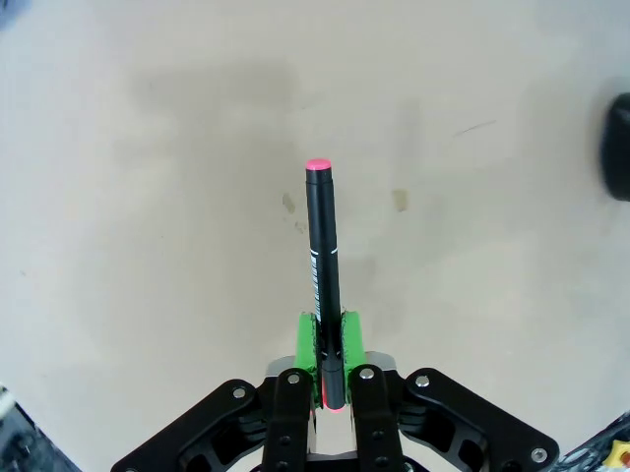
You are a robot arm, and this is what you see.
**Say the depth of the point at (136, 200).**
about 17.5 centimeters

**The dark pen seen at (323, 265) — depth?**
about 13.1 centimeters

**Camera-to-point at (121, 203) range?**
about 17.4 centimeters

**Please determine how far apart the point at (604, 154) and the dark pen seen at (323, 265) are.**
about 21.0 centimeters

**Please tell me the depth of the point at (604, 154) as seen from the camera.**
about 17.9 centimeters

